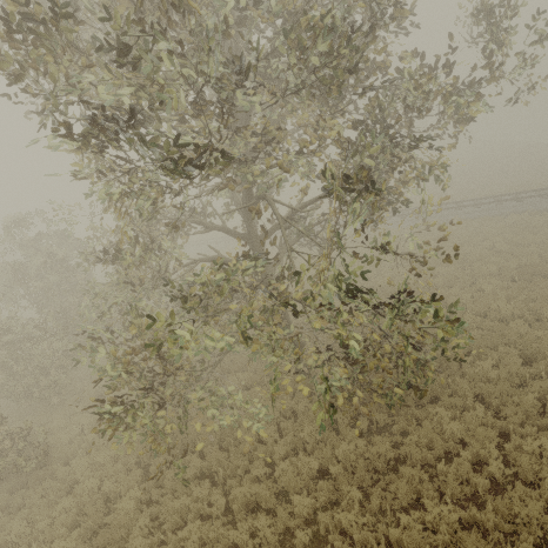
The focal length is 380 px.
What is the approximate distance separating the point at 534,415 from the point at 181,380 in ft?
29.0

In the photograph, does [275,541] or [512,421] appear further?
[512,421]

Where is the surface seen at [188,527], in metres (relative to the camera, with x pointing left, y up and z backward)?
(1.91, -5.67, -8.40)

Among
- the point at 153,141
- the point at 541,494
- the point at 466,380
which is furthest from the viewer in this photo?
the point at 466,380

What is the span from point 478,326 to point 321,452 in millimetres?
7653

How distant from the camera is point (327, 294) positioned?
6229 mm

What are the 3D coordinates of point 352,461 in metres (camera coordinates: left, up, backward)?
(-1.98, -4.77, -9.57)

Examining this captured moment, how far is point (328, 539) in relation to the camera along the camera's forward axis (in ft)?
25.6

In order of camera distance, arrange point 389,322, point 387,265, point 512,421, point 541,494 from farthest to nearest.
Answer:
1. point 387,265
2. point 512,421
3. point 541,494
4. point 389,322

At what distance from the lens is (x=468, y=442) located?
911 centimetres

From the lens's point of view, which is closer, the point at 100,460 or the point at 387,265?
the point at 100,460

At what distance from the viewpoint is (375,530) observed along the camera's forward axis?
7851mm

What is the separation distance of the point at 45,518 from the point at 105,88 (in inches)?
441

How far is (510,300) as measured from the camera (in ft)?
48.1

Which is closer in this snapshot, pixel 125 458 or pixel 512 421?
pixel 512 421

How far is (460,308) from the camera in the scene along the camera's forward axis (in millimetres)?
6000

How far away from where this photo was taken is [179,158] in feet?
15.9

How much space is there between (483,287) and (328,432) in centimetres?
964

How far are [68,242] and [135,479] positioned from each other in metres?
13.5

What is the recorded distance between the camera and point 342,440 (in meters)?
10.2

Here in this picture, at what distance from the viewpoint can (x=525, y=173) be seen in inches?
1277

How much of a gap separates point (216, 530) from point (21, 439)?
24.5 feet
